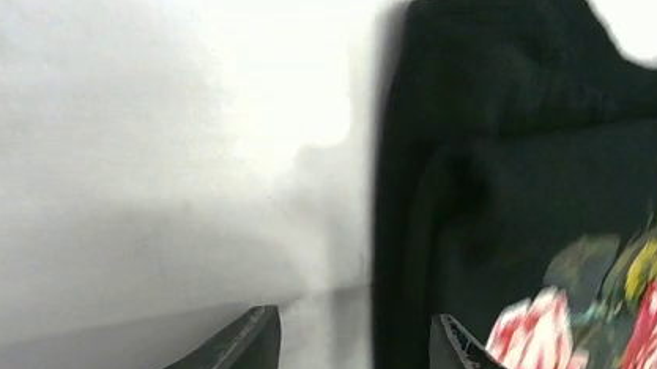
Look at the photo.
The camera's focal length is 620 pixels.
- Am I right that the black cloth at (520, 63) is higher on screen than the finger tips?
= yes
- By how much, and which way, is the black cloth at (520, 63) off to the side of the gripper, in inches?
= right by 1.9
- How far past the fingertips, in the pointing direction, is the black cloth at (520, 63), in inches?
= 3.2
